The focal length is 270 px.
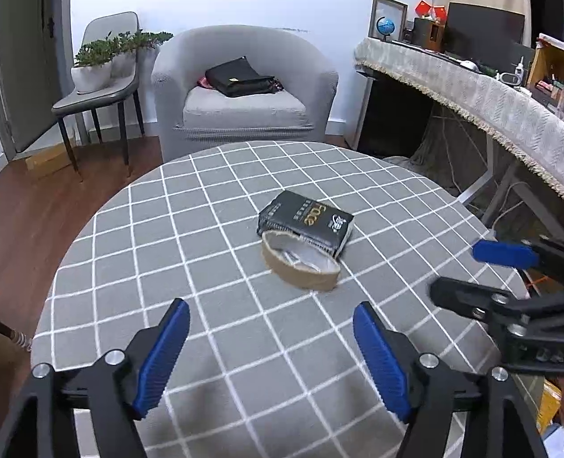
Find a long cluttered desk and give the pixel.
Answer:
(494, 98)

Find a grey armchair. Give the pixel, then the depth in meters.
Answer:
(245, 93), 1.060 meters

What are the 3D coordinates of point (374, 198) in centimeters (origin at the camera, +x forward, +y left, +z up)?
(31.0, -11.0, 3.7)

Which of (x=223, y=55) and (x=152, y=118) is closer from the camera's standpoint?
(x=223, y=55)

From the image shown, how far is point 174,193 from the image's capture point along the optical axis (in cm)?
27.7

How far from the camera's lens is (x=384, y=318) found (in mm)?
193

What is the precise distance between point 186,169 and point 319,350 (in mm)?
251

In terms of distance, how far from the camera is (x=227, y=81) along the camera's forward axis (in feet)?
3.511

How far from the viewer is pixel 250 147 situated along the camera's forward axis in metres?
0.364

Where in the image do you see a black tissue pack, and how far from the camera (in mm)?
(308, 224), 226 mm

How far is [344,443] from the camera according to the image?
0.403 feet

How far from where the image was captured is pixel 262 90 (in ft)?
3.575

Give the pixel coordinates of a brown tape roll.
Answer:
(300,259)

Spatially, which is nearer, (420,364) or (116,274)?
(420,364)

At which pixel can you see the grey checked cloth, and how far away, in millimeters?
(192,249), 224 millimeters

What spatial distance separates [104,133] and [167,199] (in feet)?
5.336

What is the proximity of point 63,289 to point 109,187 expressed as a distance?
3.805 feet

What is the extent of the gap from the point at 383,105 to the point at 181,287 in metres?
1.532

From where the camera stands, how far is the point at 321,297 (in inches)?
7.98

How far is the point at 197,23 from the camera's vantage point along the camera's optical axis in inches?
44.28

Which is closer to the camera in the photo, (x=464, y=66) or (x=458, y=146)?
(x=464, y=66)

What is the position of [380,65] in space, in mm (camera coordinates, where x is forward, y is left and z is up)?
(1221, -543, 887)
